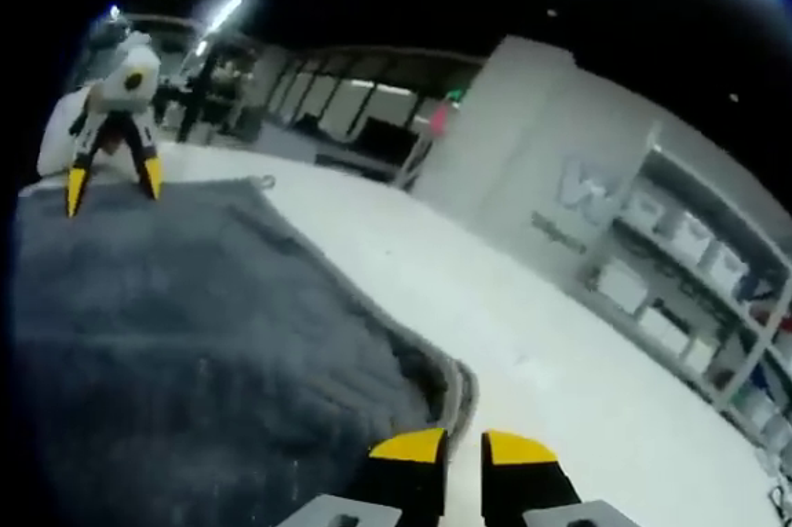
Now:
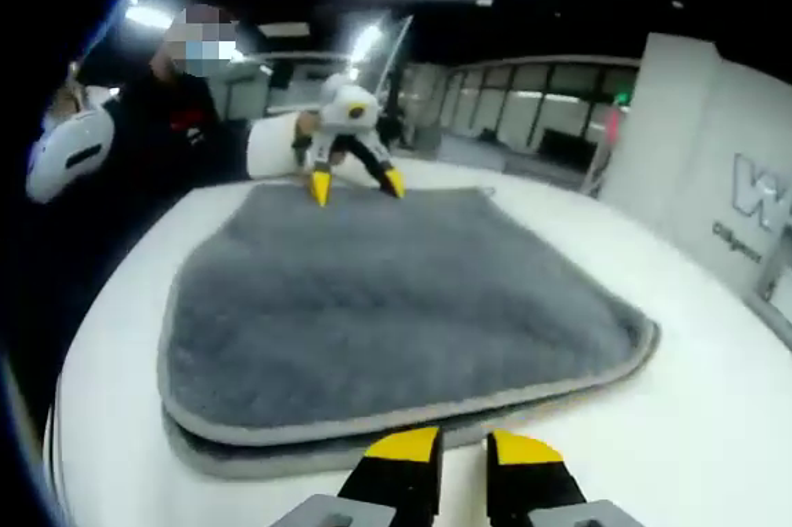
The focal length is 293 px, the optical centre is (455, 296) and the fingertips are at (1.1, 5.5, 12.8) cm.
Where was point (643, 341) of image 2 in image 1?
[450, 408]
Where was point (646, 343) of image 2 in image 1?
[454, 409]
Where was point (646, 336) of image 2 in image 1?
[454, 397]
